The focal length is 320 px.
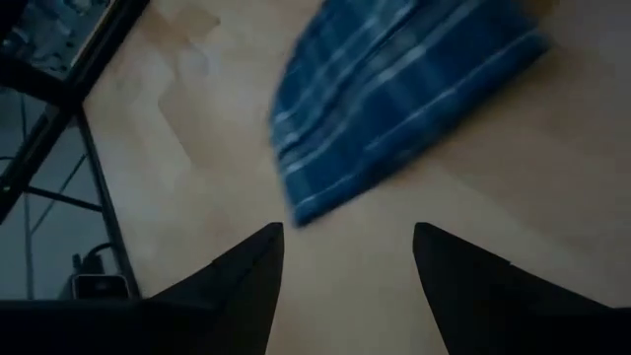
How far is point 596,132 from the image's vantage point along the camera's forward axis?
0.149 metres

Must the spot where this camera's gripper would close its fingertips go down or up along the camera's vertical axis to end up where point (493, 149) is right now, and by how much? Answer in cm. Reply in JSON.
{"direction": "up", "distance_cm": 3.4}

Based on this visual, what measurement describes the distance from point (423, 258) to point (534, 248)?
87mm

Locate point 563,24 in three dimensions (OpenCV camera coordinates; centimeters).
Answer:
(13.2, -8.4, 17.1)

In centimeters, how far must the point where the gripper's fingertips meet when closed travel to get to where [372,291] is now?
8.8

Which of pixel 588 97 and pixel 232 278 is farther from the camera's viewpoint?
pixel 588 97

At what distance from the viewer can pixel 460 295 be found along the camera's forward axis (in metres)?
0.076

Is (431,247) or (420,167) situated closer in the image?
(431,247)

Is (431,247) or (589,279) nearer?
(431,247)

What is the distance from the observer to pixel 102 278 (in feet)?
0.909

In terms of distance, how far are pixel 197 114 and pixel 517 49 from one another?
28.8cm

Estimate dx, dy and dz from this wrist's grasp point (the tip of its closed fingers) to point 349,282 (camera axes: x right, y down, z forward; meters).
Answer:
(0.008, 0.043, 0.081)

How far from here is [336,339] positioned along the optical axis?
184 millimetres

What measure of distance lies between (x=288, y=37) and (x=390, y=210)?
19.5 cm

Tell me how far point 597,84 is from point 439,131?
0.076 meters

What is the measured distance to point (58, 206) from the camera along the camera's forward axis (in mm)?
461

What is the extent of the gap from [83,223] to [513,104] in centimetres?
47.3

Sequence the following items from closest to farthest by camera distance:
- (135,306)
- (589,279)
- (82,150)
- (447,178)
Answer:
1. (135,306)
2. (589,279)
3. (447,178)
4. (82,150)

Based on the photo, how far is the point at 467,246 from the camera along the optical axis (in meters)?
0.083

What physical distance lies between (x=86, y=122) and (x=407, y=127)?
0.539m

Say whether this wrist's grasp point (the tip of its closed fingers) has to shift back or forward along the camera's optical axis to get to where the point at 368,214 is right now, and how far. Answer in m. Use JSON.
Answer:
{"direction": "forward", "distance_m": 0.089}

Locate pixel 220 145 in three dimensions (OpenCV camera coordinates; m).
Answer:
(-0.092, -0.032, 0.300)

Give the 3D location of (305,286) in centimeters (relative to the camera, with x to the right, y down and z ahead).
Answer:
(-0.9, 6.9, 20.6)

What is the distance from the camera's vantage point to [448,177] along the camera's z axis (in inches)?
7.05

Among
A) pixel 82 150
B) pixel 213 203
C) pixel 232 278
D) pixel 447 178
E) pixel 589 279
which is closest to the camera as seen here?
pixel 232 278

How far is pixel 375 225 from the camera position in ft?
0.635

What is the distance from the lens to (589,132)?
0.150 meters
